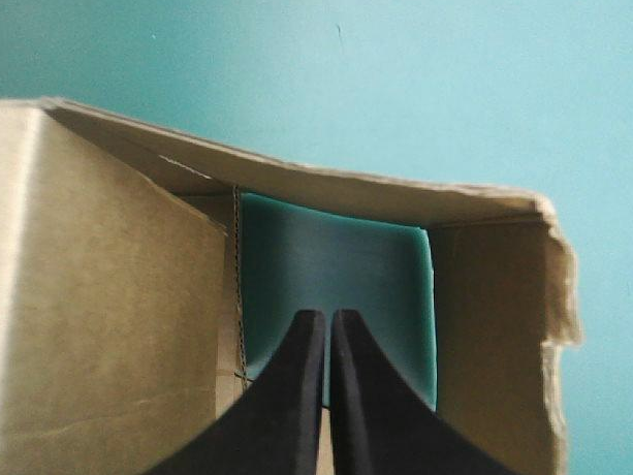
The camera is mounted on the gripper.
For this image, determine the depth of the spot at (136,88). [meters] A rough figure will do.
0.29 m
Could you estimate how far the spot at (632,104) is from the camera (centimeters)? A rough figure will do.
27 cm
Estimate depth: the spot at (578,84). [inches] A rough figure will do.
11 in
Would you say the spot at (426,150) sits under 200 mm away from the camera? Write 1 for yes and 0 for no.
0
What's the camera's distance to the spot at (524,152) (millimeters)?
279 mm
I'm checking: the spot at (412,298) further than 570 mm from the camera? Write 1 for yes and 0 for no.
0
